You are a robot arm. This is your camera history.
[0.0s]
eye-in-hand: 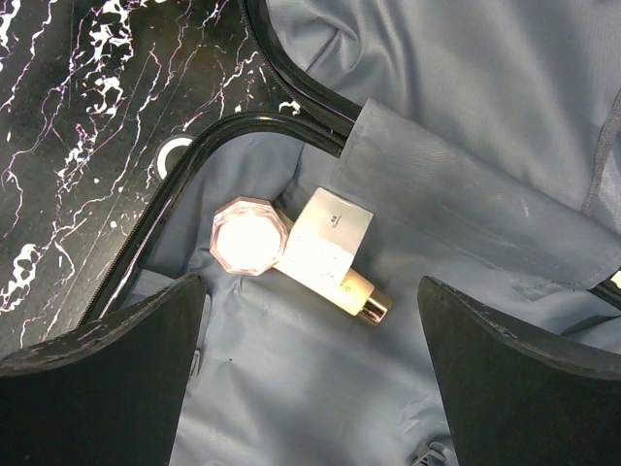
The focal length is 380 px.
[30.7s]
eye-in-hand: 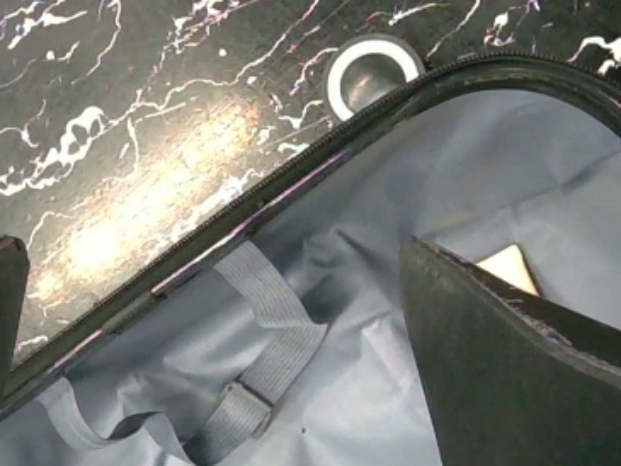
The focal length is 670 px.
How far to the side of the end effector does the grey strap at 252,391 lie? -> Just about 2.1 cm to the right.
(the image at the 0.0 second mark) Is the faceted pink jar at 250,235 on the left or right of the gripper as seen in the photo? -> It's left for the faceted pink jar at 250,235.
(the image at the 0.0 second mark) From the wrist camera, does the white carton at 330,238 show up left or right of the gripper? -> Confirmed: right.
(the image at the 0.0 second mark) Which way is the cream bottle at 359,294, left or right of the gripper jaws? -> Right, no doubt.
